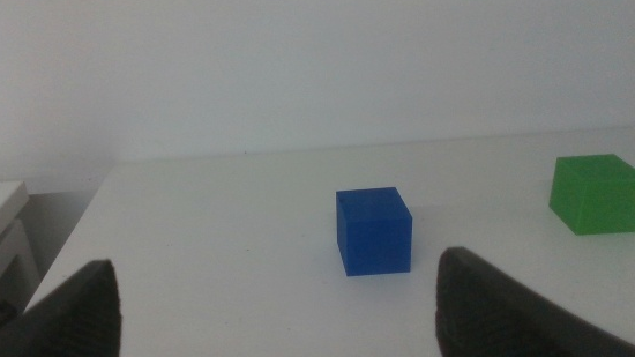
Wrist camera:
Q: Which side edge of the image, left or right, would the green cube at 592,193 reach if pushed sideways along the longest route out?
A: Left
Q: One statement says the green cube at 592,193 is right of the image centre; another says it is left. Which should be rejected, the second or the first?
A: The second
